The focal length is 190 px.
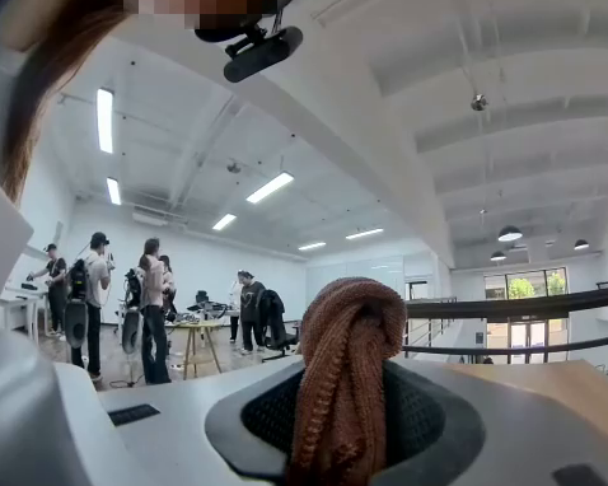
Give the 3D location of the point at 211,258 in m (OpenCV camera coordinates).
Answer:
(-3.083, 0.488, 6.341)

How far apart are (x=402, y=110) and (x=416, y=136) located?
64.9 centimetres

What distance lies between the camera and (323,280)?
22.495ft

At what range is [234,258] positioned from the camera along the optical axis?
22.352 feet

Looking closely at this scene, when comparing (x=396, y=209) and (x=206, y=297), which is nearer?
(x=396, y=209)

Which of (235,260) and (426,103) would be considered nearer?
(426,103)

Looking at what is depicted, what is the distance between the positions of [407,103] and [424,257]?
4.378 meters

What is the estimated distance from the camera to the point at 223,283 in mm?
6394

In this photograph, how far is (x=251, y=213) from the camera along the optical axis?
20.177 ft

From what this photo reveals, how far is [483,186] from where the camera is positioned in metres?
3.065

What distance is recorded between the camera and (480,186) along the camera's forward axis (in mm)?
3075

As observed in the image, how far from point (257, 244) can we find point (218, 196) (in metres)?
2.352

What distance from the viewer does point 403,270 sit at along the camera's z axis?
532.6 cm

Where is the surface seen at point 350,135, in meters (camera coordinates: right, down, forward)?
(0.344, -0.883, 1.441)

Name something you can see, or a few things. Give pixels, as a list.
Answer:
- rust-brown knitted cloth [347,322]

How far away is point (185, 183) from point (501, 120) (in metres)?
6.343

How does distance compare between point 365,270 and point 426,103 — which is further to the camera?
point 365,270

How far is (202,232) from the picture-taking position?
19.500 ft
